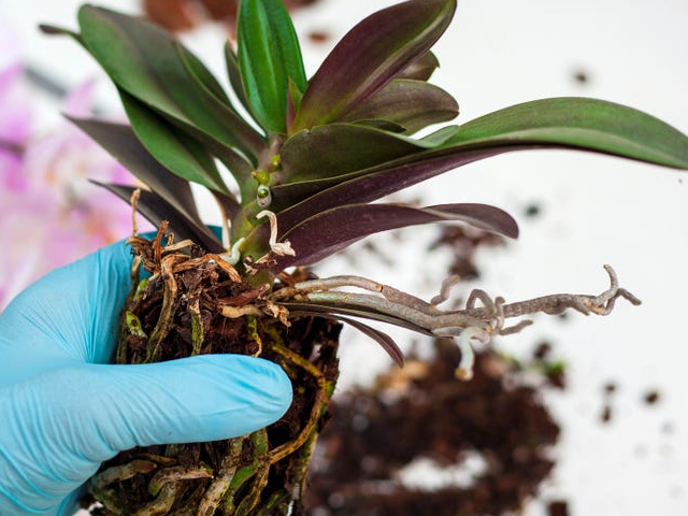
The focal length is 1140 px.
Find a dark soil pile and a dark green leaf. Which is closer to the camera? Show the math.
Dark soil pile: pixel (402, 441), depth ≈ 51.6 cm
Dark green leaf: pixel (501, 140), depth ≈ 30.0 cm
Depths: 30.0 < 51.6
Closer: dark green leaf
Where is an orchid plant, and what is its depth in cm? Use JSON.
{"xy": [287, 231], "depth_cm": 35.7}
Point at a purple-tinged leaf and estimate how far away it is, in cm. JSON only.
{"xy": [372, 223], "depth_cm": 33.8}
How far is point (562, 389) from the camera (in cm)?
53.0
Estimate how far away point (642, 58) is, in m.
0.62
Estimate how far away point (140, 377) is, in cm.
35.6
